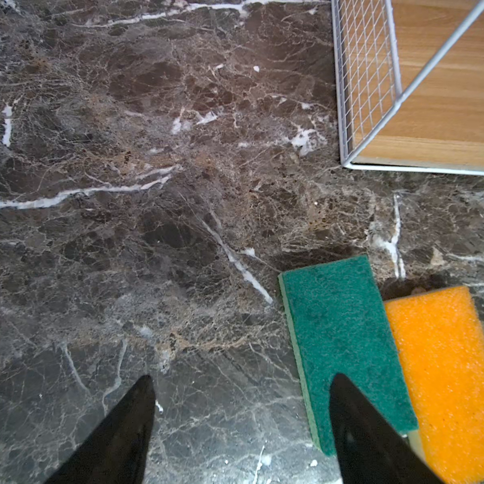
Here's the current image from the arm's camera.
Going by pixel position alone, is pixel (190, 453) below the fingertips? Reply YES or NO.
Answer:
YES.
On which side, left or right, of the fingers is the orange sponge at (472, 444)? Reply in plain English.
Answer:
Relative to the gripper, the orange sponge at (472, 444) is on the right.
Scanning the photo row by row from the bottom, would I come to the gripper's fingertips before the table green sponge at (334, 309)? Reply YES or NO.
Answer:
YES.
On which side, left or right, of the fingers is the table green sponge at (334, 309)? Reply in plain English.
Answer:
Relative to the gripper, the table green sponge at (334, 309) is on the right.
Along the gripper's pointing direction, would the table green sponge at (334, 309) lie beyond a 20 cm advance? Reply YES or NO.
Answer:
NO
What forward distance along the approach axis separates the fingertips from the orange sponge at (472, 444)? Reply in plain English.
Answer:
Moving straight along its axis, the tool tip reaches the level of the orange sponge at (472, 444) after 0.042 m.
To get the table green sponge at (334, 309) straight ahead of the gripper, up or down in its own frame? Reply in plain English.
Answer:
In the gripper's own frame, the vertical direction toward the table green sponge at (334, 309) is down.
